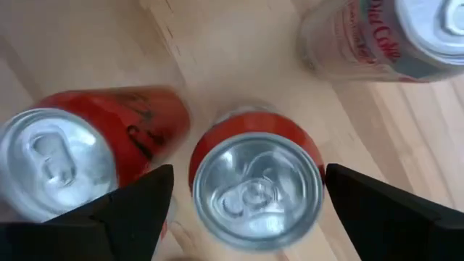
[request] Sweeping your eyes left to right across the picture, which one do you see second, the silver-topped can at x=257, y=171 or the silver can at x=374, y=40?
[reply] the silver can
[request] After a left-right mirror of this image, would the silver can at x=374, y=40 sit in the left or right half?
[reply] left
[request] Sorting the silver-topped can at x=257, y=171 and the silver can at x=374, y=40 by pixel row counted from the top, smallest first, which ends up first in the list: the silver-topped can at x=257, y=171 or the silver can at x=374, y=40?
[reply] the silver can
